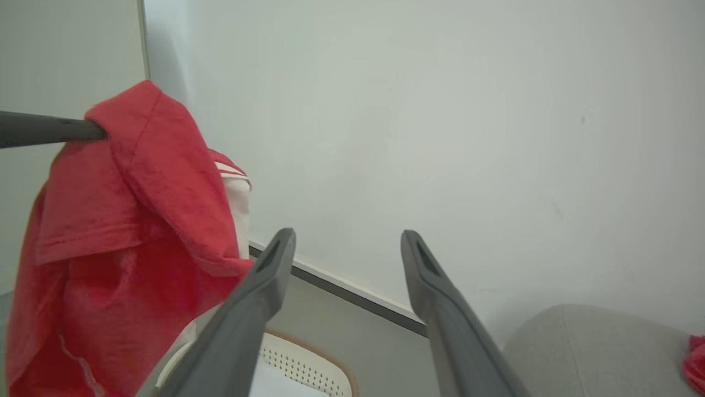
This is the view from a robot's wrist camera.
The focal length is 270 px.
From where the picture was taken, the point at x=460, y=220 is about 0.585 m away.
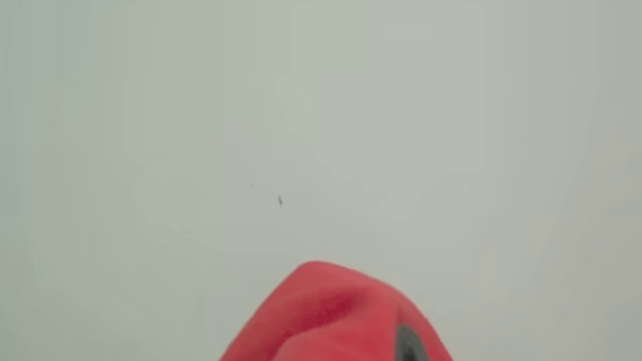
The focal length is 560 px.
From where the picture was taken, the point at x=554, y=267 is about 0.549 m away.
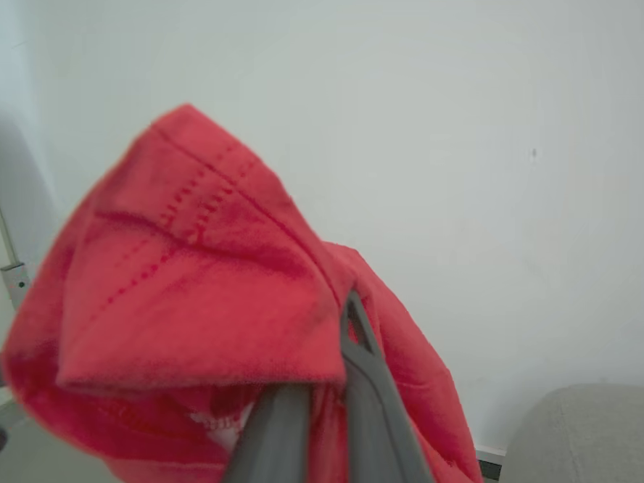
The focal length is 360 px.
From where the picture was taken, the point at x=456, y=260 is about 0.545 m away.
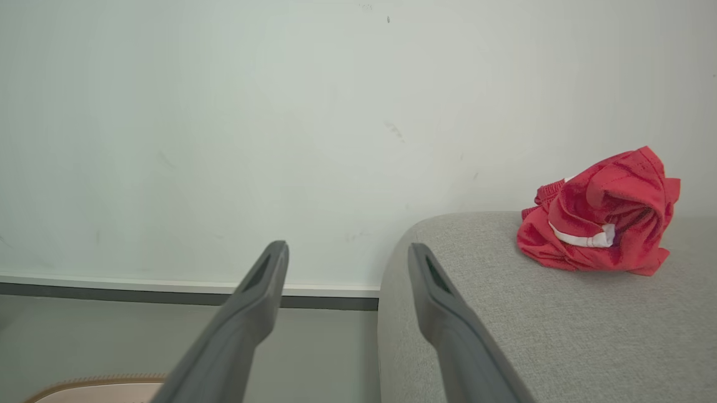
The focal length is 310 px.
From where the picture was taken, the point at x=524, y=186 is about 0.590 m away.
